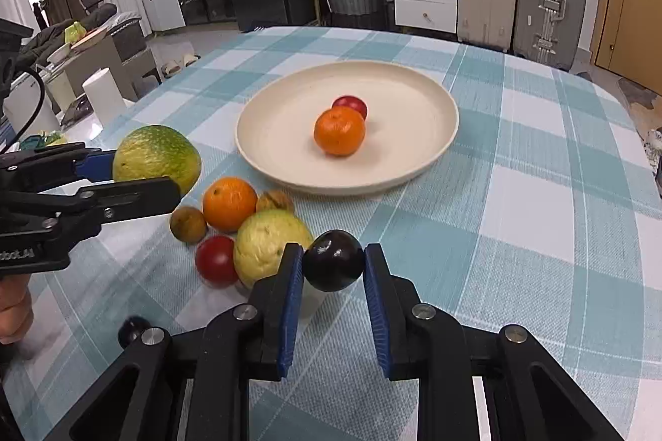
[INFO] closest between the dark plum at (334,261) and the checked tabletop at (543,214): dark plum
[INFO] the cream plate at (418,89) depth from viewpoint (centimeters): 31.7
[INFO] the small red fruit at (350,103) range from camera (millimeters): 281
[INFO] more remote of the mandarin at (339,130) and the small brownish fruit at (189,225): mandarin
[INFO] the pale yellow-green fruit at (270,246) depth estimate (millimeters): 159
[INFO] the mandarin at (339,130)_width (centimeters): 4.3
